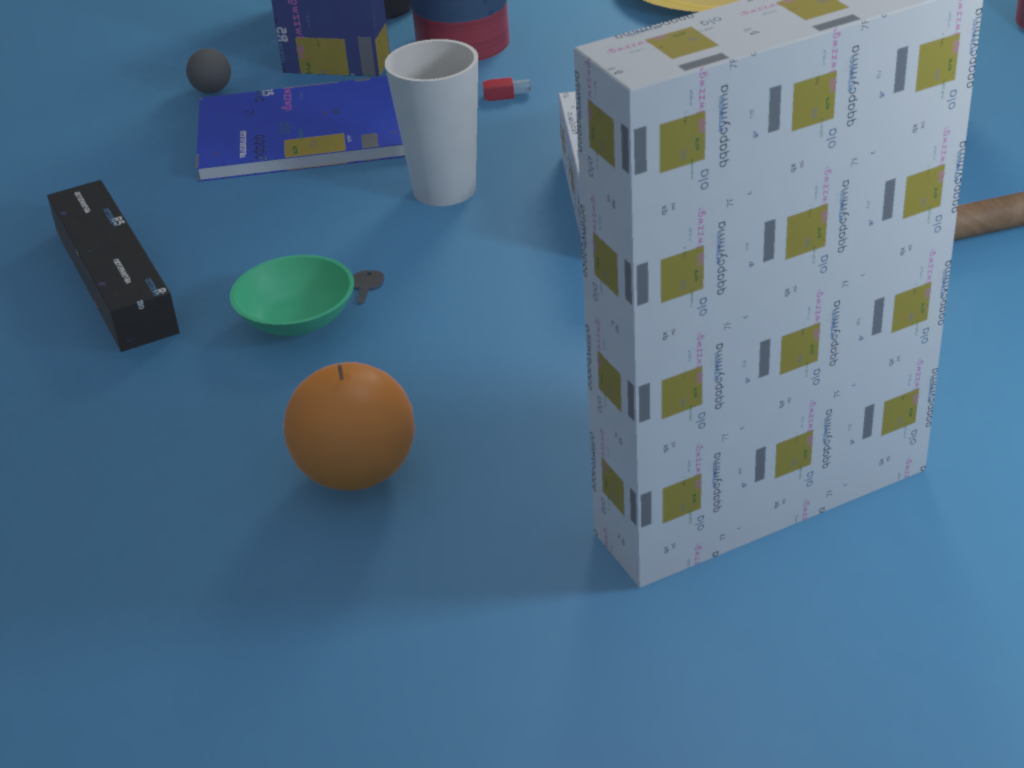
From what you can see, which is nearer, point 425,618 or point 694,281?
point 694,281

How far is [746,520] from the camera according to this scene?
0.915 meters

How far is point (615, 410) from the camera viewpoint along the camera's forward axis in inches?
33.52

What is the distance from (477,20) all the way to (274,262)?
0.391 meters

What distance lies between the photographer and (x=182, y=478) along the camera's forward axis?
3.305ft

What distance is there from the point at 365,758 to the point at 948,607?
32.9cm

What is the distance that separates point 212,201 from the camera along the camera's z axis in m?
1.283

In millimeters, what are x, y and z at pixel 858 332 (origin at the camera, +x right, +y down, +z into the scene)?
(190, -28, 873)

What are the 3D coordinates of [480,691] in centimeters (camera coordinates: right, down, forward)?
(-1.7, 16.4, 85.0)

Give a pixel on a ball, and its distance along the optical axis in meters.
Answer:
(208, 70), 1.410 meters

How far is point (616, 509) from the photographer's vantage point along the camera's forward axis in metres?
0.897

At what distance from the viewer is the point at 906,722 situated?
32.10 inches

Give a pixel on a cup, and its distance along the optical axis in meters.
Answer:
(437, 117), 1.199 meters

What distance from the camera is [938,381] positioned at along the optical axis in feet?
3.404

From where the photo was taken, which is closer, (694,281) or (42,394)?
(694,281)

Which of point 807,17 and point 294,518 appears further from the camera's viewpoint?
point 294,518

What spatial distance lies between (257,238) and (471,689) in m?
0.503

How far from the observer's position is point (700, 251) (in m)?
0.787

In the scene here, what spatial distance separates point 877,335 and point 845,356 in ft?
0.072
